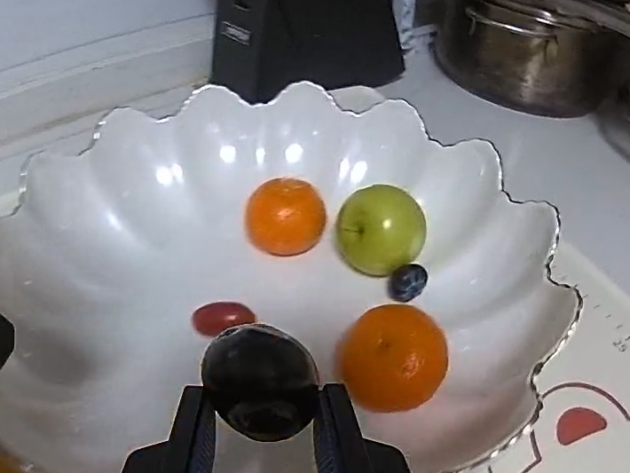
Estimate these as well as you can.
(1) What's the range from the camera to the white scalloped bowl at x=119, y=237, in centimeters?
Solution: approximately 31.9 cm
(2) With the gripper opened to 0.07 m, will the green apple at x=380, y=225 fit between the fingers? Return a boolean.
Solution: true
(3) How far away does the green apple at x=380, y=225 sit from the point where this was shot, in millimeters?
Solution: approximately 277 mm
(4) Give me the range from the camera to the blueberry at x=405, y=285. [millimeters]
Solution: approximately 276 mm
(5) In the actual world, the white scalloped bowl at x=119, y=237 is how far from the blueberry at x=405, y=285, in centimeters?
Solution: approximately 16.6 cm
